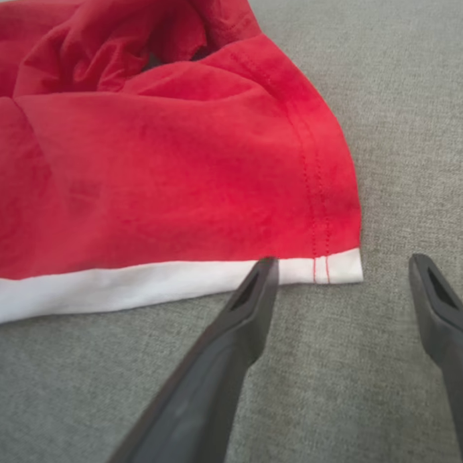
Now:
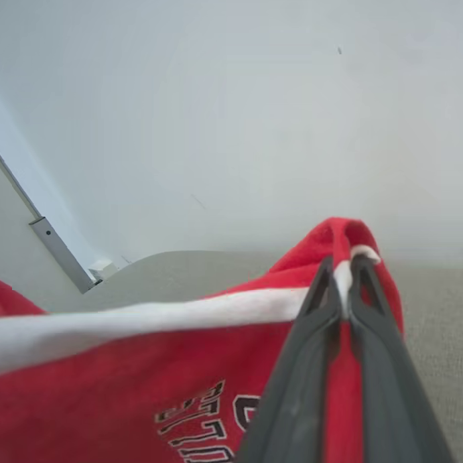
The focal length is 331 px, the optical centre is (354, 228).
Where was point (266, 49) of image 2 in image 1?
out of view
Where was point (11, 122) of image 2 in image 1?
out of view
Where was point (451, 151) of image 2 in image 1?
out of view
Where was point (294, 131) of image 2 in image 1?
out of view
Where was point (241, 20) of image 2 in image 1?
out of view
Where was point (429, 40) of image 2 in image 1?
out of view
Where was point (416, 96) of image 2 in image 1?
out of view
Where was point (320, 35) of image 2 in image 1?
out of view
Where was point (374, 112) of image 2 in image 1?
out of view
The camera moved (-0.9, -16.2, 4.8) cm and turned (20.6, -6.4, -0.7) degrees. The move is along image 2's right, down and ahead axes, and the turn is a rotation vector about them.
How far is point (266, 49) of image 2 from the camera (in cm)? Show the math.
Same point in image 1: out of view, so can't triangulate
Depth: about 41.7 cm
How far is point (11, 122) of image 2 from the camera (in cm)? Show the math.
Same point in image 1: out of view, so can't triangulate
Depth: about 70.9 cm
